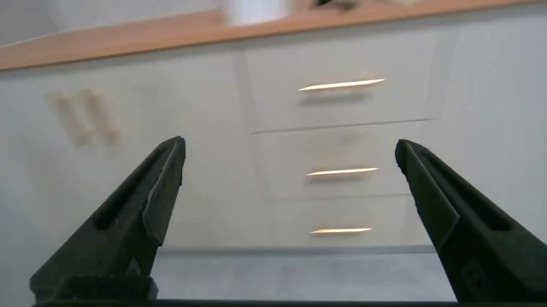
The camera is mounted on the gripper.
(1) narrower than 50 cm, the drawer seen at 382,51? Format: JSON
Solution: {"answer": true}
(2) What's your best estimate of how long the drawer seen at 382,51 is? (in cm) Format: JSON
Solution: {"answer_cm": 37.7}
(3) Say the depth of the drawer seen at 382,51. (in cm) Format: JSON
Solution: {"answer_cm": 55.7}
